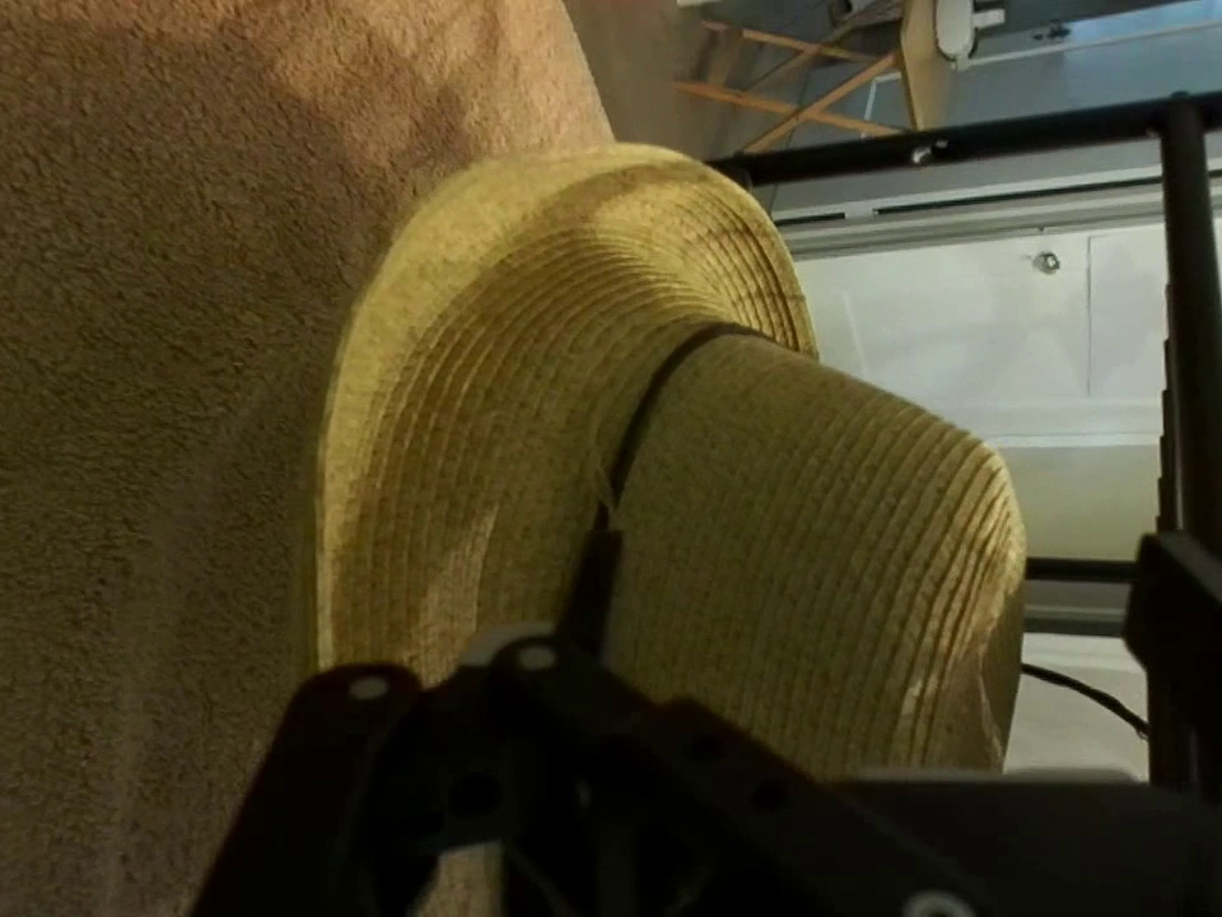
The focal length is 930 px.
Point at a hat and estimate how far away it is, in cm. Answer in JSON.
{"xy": [814, 606], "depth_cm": 21.0}
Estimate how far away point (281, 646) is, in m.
0.340
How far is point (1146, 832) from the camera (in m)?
0.088
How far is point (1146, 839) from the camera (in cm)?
8.7
